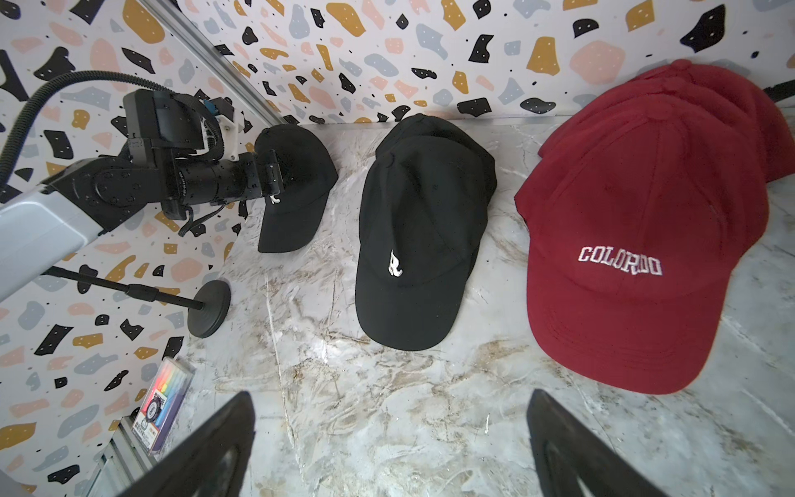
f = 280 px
Sweeping your eyes across the image from right to left, which do you reach first, the red cap at [642, 204] or the black cap at [426, 195]?

The red cap

To push the black cap at [426, 195] away from the red cap at [642, 204], which side of the black cap at [426, 195] does my hand go on, right or left, from the camera's view?

Right

Sorting objects by depth in ascending order, with depth measured from the camera, which comes last, the black cap at [426, 195] or the red cap at [642, 204]?

The black cap

